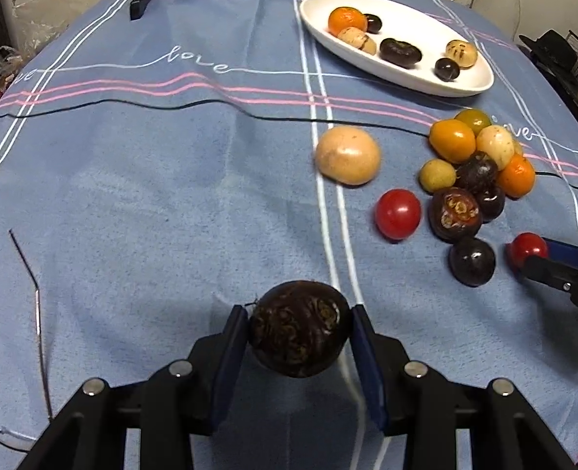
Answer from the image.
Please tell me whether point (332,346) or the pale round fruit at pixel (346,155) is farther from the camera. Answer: the pale round fruit at pixel (346,155)
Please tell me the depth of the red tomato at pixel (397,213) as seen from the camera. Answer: 17cm
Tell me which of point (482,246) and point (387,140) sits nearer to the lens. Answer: point (482,246)
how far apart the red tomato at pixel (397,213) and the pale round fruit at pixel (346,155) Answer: 5cm
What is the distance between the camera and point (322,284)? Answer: 12cm
